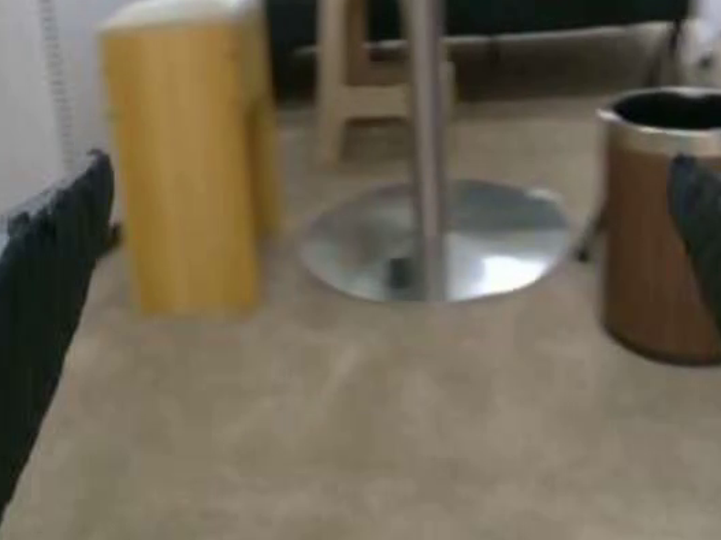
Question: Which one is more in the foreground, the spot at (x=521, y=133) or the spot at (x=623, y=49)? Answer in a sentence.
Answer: Between the spot at (x=521, y=133) and the spot at (x=623, y=49), the one closer to the camera is the spot at (x=521, y=133).

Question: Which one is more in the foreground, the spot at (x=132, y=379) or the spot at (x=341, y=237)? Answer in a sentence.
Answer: Between the spot at (x=132, y=379) and the spot at (x=341, y=237), the one closer to the camera is the spot at (x=132, y=379).

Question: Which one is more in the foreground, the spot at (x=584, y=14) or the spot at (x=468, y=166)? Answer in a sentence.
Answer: Between the spot at (x=584, y=14) and the spot at (x=468, y=166), the one closer to the camera is the spot at (x=468, y=166).

